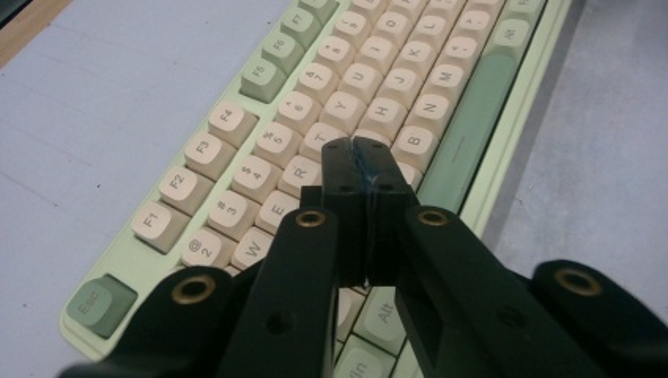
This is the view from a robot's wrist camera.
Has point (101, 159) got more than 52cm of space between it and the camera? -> No
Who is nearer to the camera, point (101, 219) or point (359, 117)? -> Point (359, 117)
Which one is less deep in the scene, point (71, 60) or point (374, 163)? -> Point (374, 163)
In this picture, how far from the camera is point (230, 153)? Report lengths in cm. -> 15.9cm
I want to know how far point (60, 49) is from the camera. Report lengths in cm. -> 27.6cm
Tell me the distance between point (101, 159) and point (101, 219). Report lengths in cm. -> 4.4cm
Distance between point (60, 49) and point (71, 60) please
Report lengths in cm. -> 2.2cm
